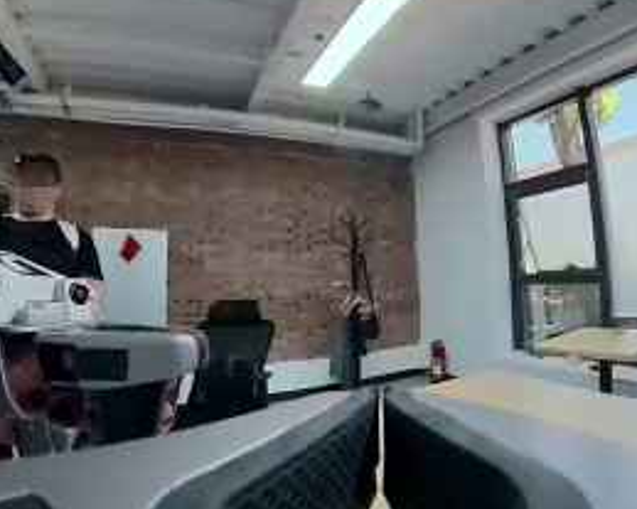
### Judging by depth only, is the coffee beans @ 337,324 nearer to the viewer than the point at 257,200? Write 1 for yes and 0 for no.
I don't see any coffee beans in this image.

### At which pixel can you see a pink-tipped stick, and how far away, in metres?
This photo doesn't show any pink-tipped stick.

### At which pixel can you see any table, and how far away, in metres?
584,414, 0.9 m

